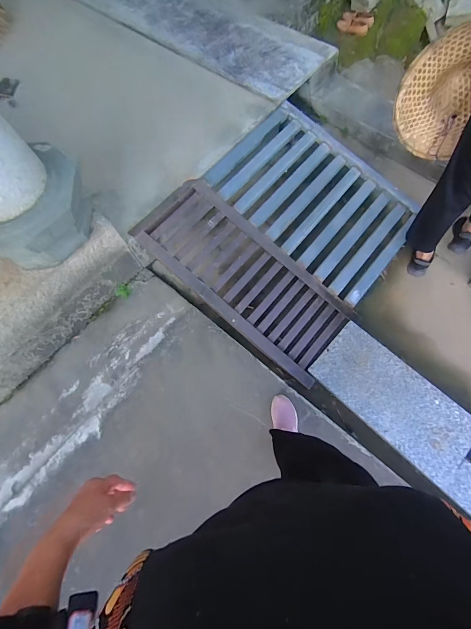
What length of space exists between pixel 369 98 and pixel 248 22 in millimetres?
932

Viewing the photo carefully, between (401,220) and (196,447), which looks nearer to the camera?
(196,447)

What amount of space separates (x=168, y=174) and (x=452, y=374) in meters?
1.60

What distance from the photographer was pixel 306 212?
1595 millimetres

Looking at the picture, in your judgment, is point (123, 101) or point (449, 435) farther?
point (123, 101)

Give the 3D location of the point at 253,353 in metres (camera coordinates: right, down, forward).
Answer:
(0.082, 0.168, 1.413)

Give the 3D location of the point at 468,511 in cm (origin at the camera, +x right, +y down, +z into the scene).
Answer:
(84.9, 71.5, 116.4)

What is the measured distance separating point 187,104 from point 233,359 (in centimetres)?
136.1

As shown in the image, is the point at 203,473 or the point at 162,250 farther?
the point at 162,250

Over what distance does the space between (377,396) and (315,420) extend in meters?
0.28

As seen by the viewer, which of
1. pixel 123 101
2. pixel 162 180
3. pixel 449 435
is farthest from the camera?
pixel 123 101

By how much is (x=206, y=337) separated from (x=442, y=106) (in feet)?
4.10

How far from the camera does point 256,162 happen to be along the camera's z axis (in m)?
1.60

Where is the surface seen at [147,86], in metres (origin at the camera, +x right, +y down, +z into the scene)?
(-0.484, -1.260, 1.734)

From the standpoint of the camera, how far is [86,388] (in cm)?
147.6

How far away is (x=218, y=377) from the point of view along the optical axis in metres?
1.40

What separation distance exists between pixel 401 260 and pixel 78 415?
1.65 m

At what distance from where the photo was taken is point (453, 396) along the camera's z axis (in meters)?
1.35

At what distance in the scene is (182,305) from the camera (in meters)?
1.55

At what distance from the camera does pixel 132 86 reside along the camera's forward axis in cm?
177.0

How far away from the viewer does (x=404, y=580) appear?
0.25 metres

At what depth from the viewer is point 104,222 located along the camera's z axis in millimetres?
1274

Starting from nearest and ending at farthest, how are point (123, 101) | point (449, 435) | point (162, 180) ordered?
point (449, 435)
point (162, 180)
point (123, 101)
